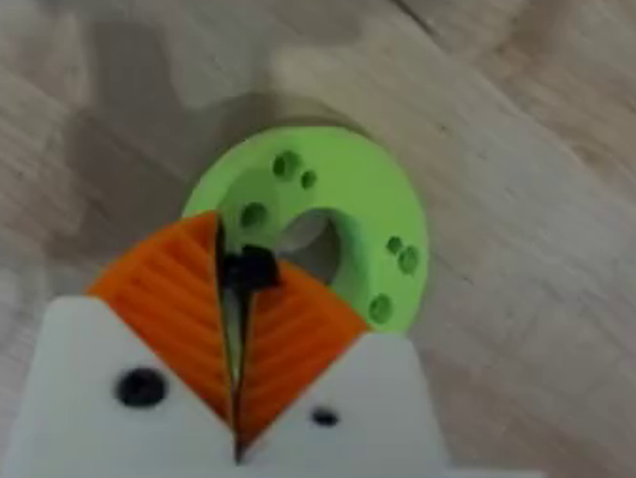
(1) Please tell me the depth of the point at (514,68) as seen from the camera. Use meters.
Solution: 0.253 meters
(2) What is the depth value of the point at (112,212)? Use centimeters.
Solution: 22.5 centimeters
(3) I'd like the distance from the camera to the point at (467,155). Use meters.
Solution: 0.259 meters
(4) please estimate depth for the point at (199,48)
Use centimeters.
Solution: 21.7 centimeters
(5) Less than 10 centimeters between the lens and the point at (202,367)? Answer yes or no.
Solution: no
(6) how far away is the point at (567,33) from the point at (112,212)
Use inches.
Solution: 6.7 inches
